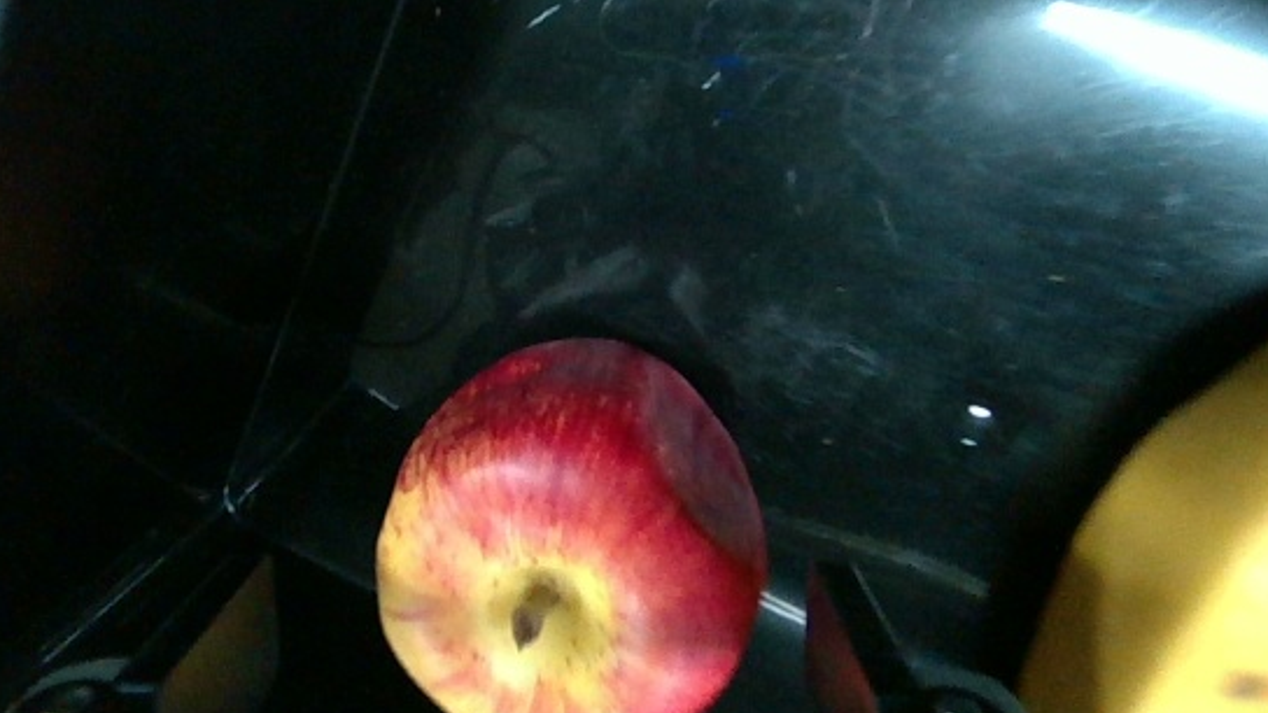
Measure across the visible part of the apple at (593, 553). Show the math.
Physical span ≈ 6.4 cm
Endpoints: (393, 497), (759, 600)
Span in pixels = sqrt((759 - 393)^2 + (600 - 497)^2) = 380 px
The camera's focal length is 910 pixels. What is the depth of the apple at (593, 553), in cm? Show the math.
Depth = focal length * physical span / span in pixels = 910 * 6.4 / 380 = 15.3 cm
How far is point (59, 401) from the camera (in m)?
0.142
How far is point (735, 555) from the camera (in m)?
0.149
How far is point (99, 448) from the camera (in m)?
0.160
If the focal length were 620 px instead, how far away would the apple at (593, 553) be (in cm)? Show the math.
Depth = focal length * physical span / span in pixels = 620 * 6.4 / 380 = 10.4 cm
